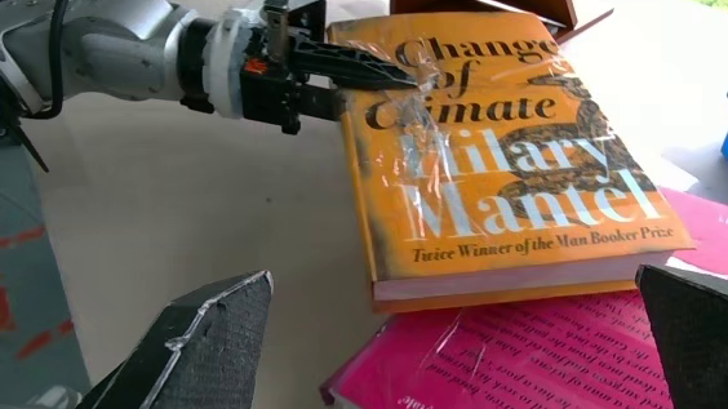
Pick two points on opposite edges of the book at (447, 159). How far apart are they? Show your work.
Actual size ≈ 14.4 cm
Endpoints: (351, 173), (618, 136)
Apparent size = sqrt((618 - 351)^2 + (173 - 136)^2) = 270 px
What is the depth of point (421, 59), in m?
0.321
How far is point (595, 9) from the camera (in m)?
0.645
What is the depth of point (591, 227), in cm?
22.9
